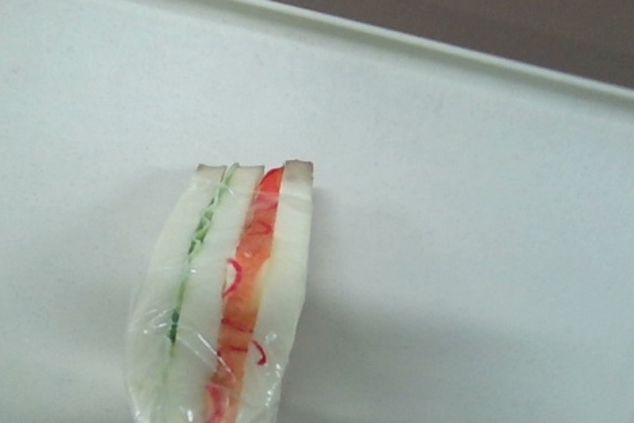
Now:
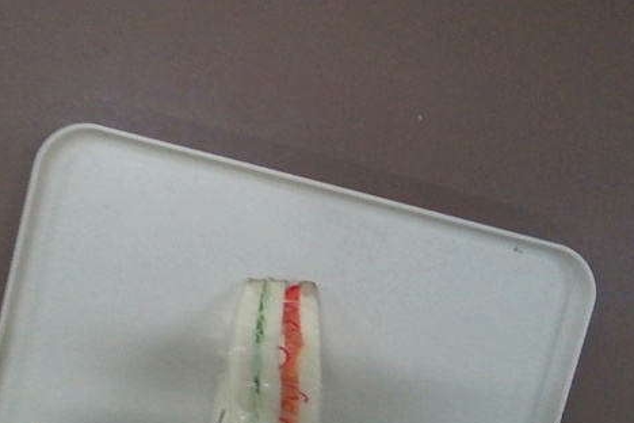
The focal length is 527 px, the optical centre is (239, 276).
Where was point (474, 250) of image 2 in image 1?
[578, 127]
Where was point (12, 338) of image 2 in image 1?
out of view
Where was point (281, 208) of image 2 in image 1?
[277, 64]
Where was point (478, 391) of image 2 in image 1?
[574, 342]
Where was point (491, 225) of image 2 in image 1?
[605, 88]
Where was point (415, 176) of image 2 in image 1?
[488, 11]
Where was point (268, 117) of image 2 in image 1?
out of view
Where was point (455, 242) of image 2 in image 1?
[549, 114]
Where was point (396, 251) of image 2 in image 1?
[455, 131]
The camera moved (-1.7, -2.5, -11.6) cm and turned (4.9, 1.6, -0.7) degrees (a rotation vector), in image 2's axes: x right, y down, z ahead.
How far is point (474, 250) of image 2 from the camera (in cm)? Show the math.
In image 1: (578, 127)
Lens distortion: small
Without the rotation = (578, 127) rotated by (-4.9, -1.6, 0.7) degrees = (553, 181)
Disparity in x = 553 − 474 = 79 px
Pixels from centre = 553 − 239 = 314 px
Depth = (focal length × move right − pixels from centre × move ahead) / disparity = (527 × (-1.7) − 314 × (-11.6)) / 79 = (-895.9 − (-3642.4)) / 79 = 2746.5 / 79 = 34.8 cm
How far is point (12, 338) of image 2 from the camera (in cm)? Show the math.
In image 1: out of view, so can't triangulate
Estimated depth ≈ 34.7 cm
